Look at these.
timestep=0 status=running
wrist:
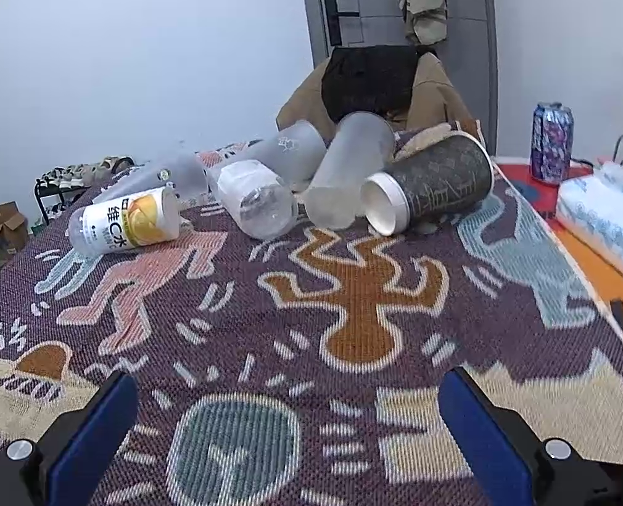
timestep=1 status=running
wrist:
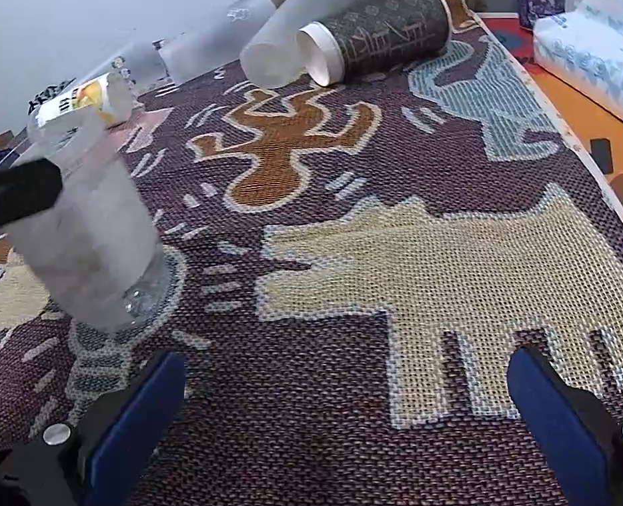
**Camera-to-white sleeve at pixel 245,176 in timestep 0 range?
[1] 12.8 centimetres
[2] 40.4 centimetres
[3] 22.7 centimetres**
2

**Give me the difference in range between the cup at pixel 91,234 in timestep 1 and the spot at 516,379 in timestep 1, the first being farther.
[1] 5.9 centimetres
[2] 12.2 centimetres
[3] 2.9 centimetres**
1

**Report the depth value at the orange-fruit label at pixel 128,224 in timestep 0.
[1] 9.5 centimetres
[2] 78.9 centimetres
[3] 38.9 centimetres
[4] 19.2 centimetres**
3

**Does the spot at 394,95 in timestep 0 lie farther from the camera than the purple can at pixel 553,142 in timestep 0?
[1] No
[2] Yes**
2

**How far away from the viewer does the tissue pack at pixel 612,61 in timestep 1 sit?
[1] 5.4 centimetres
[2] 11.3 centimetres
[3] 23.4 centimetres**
3

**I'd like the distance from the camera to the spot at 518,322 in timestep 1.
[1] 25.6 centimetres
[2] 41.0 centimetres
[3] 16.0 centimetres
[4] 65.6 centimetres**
3

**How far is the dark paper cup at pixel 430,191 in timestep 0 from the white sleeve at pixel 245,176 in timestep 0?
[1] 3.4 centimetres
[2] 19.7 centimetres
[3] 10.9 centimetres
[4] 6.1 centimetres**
2

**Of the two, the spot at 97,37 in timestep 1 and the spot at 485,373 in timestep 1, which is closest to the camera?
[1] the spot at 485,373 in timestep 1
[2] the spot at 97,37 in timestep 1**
1

